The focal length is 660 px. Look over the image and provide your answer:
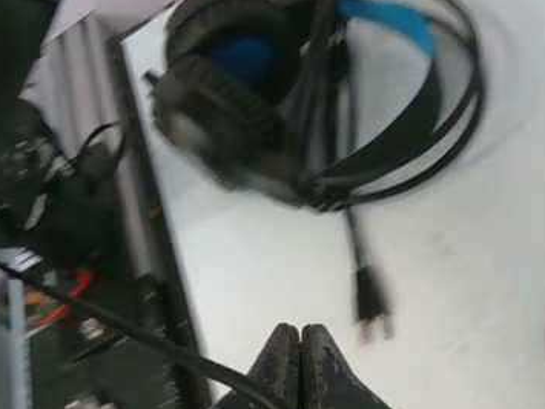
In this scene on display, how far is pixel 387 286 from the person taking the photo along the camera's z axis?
0.391 metres

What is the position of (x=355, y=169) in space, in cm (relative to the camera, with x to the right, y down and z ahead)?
(5.0, -2.0, 39.7)

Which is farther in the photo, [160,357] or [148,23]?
[148,23]

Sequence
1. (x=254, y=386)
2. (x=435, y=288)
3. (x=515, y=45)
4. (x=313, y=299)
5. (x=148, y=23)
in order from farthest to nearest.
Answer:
(x=148, y=23), (x=515, y=45), (x=313, y=299), (x=435, y=288), (x=254, y=386)

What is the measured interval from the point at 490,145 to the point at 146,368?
0.267 m

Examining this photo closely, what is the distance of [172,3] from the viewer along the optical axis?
71.0cm

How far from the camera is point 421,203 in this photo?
1.348 feet

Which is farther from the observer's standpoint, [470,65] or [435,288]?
[470,65]

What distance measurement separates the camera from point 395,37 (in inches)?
19.50

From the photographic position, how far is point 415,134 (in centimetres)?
40.9

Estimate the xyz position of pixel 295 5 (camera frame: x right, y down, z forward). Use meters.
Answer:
(0.017, -0.139, 0.478)

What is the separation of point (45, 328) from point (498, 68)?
379 millimetres

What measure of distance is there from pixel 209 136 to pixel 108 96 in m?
0.257

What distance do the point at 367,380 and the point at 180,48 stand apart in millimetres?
250

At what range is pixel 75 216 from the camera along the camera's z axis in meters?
0.490

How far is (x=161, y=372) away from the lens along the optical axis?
436 millimetres

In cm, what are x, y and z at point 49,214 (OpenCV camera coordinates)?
(-15.6, 0.8, 47.2)

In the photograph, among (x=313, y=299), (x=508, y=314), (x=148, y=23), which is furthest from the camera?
(x=148, y=23)

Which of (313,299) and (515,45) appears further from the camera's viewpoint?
(515,45)

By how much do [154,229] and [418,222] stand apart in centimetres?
21.8

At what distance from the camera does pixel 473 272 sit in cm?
36.9

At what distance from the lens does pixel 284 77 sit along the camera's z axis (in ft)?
1.639

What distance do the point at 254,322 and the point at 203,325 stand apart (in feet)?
0.130
